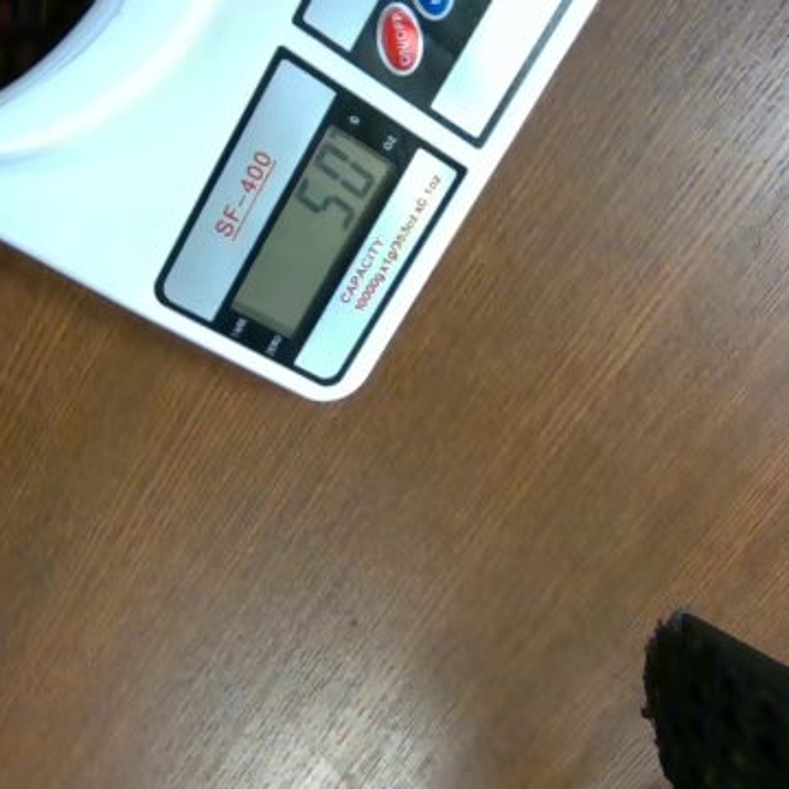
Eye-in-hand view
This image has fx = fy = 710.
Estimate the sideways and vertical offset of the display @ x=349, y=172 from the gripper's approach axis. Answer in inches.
right: 0.2, up: 1.7
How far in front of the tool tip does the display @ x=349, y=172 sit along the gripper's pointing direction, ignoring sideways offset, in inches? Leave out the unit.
4.5
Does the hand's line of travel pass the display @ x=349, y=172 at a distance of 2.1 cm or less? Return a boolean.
False
